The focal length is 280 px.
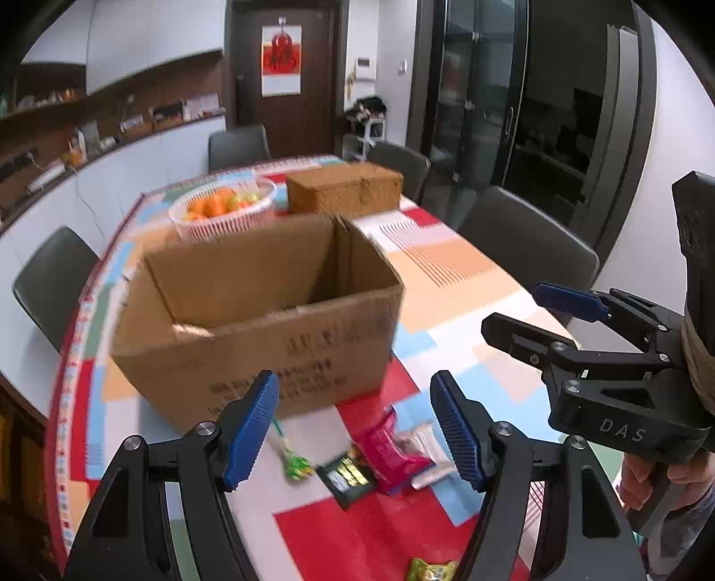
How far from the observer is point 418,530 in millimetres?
186

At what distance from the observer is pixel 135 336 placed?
0.595ft

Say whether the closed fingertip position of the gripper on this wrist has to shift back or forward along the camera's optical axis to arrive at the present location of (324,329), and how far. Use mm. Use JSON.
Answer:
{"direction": "forward", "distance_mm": 60}

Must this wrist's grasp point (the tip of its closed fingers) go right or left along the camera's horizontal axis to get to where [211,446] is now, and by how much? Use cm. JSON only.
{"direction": "left", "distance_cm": 4.4}

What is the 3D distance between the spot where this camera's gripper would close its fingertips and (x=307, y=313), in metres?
0.061

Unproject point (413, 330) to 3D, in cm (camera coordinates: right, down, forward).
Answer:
(8.1, 3.7, 37.2)

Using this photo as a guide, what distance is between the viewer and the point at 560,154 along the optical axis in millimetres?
1969

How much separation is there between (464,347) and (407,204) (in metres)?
0.472

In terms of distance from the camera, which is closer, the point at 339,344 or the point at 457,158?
the point at 339,344

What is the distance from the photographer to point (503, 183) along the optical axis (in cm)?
125.0

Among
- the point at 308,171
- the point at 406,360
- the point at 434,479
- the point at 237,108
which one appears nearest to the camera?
the point at 434,479

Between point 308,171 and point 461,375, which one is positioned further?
point 308,171

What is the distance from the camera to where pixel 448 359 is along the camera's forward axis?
33.7 cm

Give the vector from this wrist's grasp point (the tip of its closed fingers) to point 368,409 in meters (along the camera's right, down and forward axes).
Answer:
(0.015, 0.080, 0.155)

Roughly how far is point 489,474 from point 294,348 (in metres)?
0.157

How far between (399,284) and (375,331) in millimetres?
42

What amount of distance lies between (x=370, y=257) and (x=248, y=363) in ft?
0.458

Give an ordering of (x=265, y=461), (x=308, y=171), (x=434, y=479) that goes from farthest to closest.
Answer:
1. (x=308, y=171)
2. (x=265, y=461)
3. (x=434, y=479)

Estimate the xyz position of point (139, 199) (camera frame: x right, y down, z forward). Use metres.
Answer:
(-0.875, -0.424, 0.799)

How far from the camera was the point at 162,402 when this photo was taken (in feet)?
0.588

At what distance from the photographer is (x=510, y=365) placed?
0.328 m

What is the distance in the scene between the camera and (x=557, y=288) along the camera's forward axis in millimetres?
148

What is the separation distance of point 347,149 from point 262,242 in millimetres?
2231

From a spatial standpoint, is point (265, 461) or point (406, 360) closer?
point (265, 461)

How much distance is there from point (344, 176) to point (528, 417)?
1.883 feet

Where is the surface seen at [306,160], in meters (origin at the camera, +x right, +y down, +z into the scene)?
(-0.206, -0.611, 1.043)

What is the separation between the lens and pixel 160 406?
0.591 feet
